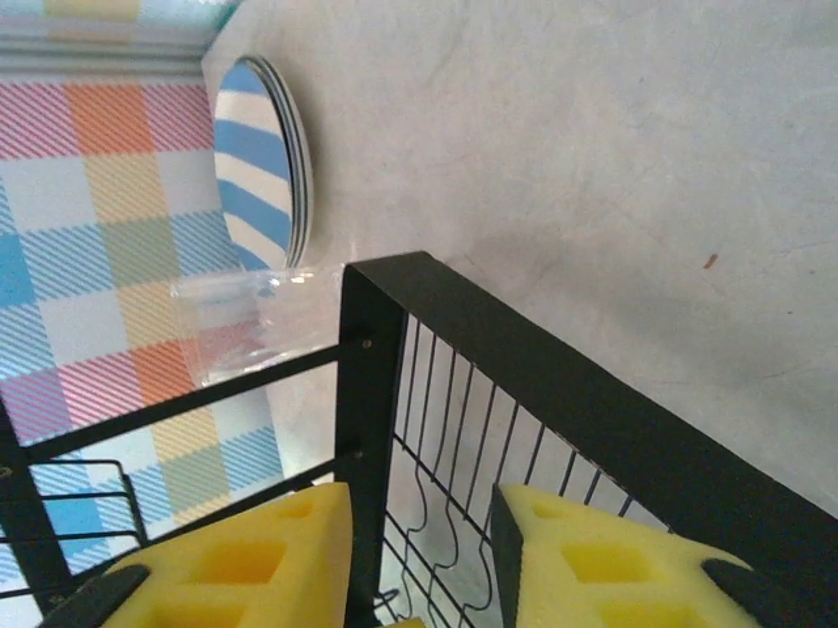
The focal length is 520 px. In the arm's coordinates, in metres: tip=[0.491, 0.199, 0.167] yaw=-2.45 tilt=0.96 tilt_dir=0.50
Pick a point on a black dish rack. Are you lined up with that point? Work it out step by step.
Black dish rack: pixel (461, 399)
Spot straight below the gripper: (777, 338)
Error right in the picture ~ -0.174 m
Error up in the picture ~ -0.095 m
Picture right, in the arm's axes = (cos(yaw), sin(yaw)) = (cos(-2.45), sin(-2.45)) = (-0.770, -0.638)
Picture up, in the arm's axes = (-sin(yaw), cos(yaw)) = (0.638, -0.770)
Move = error right * picture right + error up * picture up = -0.174 * (-0.770, -0.638) + (-0.095) * (0.638, -0.770) = (0.073, 0.184) m
Target = tip + move = (0.491, 0.199) + (0.073, 0.184) = (0.564, 0.383) m
Distance to move = sqrt(0.073**2 + 0.184**2) = 0.198 m
Lined up (within 0.02 m)? 0.198 >= 0.02, so no
